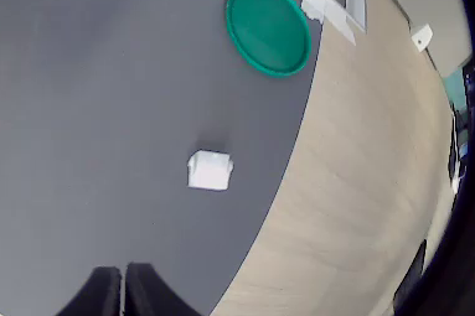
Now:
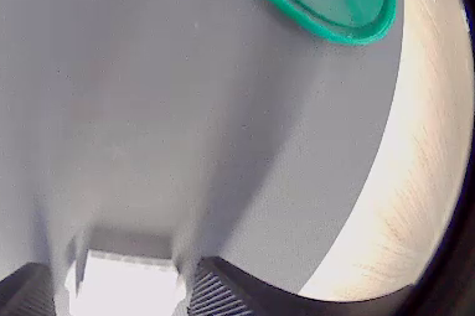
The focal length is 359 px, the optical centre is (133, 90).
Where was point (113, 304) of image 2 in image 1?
[210, 168]
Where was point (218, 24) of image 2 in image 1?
[231, 73]
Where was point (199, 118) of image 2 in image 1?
[227, 103]
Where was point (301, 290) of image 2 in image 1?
[282, 185]
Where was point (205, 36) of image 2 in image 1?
[227, 77]
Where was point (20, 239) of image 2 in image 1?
[170, 150]
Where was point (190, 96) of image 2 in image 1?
[224, 96]
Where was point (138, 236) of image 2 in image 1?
[212, 145]
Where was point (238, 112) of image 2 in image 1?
[240, 101]
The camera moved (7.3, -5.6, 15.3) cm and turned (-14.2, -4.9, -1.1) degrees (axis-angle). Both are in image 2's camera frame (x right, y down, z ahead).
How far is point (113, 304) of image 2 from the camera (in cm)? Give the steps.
Same point in image 1: (210, 168)
Lens distortion: too large to triangulate
Depth by eye ≈ 7.0 cm
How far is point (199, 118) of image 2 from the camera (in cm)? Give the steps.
Same point in image 1: (227, 103)
Lens distortion: small
Without the rotation = (227, 103) rotated by (14.2, 4.9, 1.1) degrees = (264, 14)
Shift in y = 14 - 118 = -104 px
Pixels from centre = 14 - 90 = -76 px
Depth = (focal length · move down - pixels from centre · move ahead) / shift = (359 · (-5.6) - (-76) · 15.3) / (-104) = (-2010.4 - (-1162.8)) / (-104) = -847.6 / (-104) = 8.2 cm
